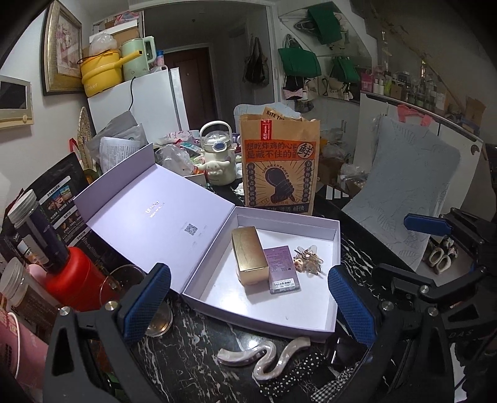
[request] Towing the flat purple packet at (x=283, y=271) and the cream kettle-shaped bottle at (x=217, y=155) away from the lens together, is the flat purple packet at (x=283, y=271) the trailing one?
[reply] yes
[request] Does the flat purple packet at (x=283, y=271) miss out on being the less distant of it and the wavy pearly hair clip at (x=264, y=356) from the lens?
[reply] yes
